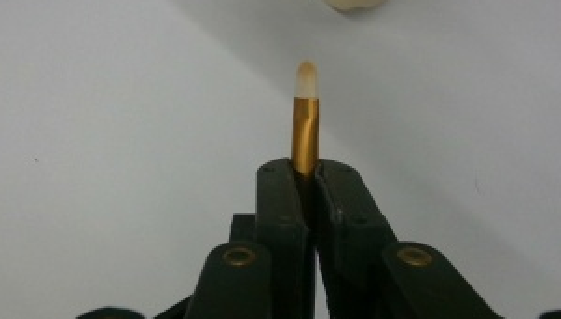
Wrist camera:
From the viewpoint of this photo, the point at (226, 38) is 20.6 cm away.
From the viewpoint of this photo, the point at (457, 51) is 19.7 cm away.
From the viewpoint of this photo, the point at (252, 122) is 19.8 cm away.
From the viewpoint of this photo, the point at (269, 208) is 8.1 cm away.
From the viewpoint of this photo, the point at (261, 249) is 7.1 cm away.
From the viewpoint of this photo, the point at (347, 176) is 9.6 cm away.
